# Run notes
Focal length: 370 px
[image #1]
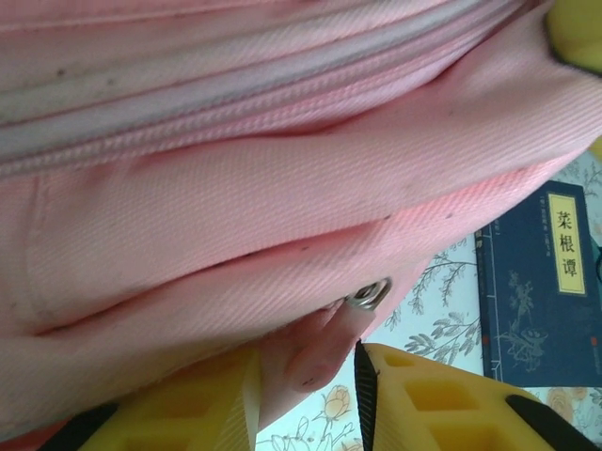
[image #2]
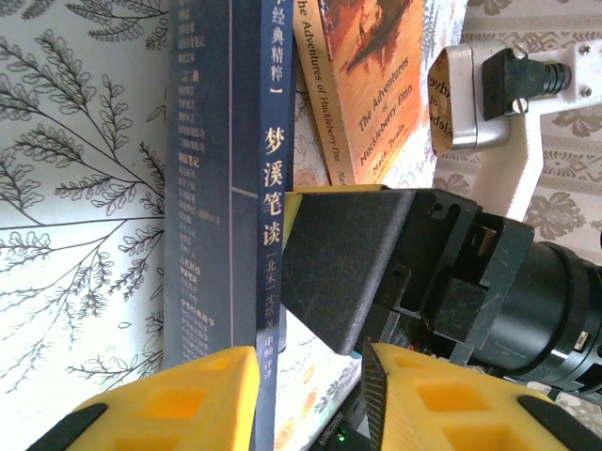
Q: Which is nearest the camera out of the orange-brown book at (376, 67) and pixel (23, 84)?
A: That's pixel (23, 84).
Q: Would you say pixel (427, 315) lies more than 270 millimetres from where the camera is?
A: nope
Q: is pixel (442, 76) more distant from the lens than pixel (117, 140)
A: yep
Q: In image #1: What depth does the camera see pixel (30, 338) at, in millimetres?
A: Around 61 millimetres.
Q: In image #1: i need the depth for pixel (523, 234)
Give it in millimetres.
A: That's 319 millimetres.
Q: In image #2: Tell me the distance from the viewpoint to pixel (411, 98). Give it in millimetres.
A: Around 278 millimetres.
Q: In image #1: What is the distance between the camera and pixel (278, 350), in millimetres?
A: Somewhere near 91 millimetres.
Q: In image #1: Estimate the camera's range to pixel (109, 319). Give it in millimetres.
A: It's roughly 61 millimetres from the lens.
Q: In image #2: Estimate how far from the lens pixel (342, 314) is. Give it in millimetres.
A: The depth is 121 millimetres.
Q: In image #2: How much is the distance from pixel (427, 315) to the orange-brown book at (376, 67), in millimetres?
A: Straight line: 155 millimetres.
